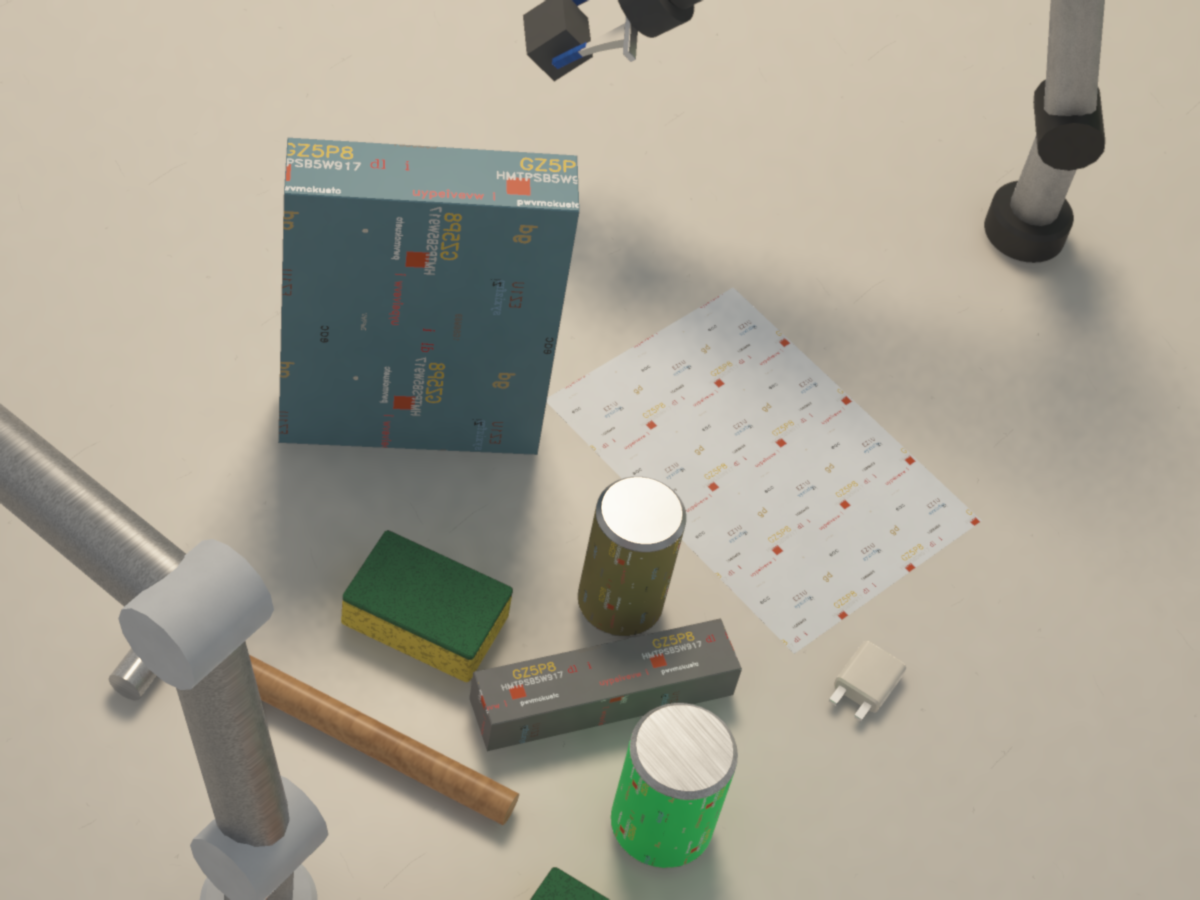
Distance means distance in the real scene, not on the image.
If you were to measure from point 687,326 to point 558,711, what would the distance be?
415mm

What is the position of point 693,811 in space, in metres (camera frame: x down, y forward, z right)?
(0.244, 1.556, 0.063)

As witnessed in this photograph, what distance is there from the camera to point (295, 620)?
67.30 inches

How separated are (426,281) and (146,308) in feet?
1.057

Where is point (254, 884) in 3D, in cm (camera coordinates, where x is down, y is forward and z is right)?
(27.0, 143.3, -21.4)

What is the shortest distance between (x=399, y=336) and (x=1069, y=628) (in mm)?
565

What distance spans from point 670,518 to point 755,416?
0.812 feet

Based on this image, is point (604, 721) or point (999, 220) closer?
point (604, 721)

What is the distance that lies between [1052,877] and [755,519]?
36.0 centimetres

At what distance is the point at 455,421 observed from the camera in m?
1.789

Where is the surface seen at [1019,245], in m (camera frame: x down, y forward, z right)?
(-0.177, 2.001, 0.364)

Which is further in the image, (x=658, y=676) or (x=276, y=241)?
(x=276, y=241)

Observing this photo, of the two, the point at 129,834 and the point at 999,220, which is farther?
the point at 999,220

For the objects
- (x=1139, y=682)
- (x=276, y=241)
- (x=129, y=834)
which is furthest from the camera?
(x=276, y=241)

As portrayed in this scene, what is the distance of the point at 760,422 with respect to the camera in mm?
1876

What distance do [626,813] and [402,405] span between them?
37.6cm

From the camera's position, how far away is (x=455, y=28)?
2.107m

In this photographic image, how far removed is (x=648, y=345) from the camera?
1.910 metres

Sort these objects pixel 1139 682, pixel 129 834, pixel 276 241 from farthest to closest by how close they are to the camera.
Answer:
pixel 276 241 > pixel 1139 682 > pixel 129 834

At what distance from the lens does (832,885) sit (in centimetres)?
163.4

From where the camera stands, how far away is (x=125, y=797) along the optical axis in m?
1.606

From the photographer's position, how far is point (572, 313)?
192.1cm

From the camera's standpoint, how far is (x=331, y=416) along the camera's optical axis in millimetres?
1779
